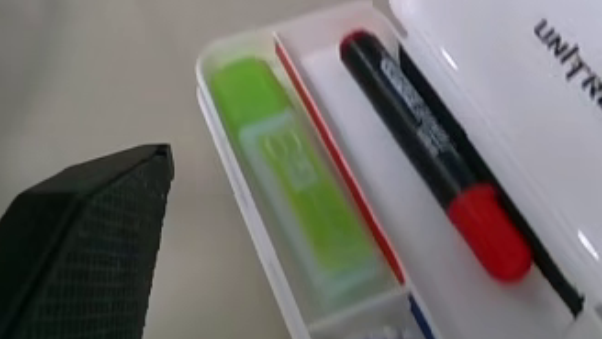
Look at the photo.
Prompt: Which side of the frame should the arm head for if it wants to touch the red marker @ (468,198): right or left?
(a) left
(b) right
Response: (b) right

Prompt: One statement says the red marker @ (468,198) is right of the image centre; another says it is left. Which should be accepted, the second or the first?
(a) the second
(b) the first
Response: (b) the first

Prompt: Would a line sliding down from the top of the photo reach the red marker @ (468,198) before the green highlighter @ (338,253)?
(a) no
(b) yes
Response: (b) yes

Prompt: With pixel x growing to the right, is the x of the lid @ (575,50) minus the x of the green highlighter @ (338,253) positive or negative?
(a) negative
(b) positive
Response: (b) positive

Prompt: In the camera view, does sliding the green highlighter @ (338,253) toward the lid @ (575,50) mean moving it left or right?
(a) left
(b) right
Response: (b) right

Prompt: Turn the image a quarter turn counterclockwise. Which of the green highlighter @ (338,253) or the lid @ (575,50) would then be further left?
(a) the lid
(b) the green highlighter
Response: (a) the lid

